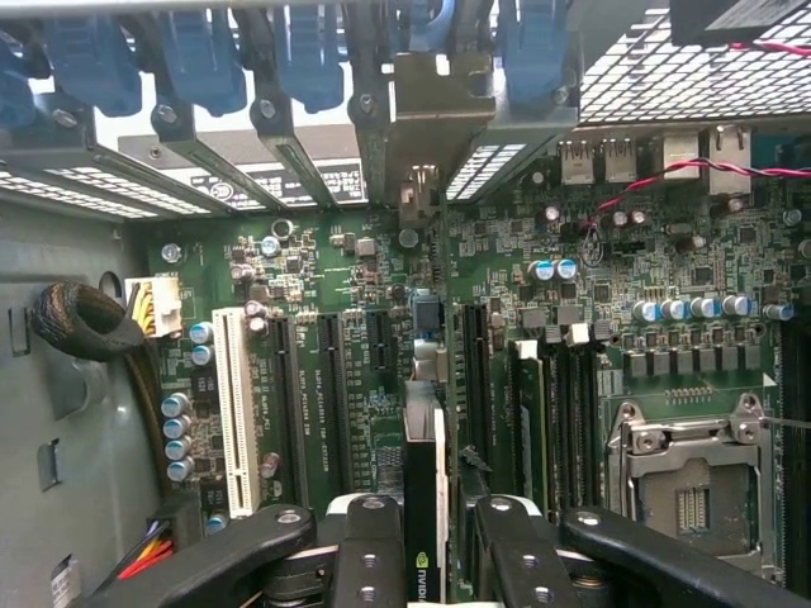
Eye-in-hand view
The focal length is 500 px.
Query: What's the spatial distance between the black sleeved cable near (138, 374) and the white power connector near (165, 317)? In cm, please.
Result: 2.8 cm
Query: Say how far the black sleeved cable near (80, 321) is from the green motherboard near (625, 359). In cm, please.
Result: 20.8 cm
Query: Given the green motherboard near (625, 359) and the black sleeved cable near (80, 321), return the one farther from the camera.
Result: the green motherboard
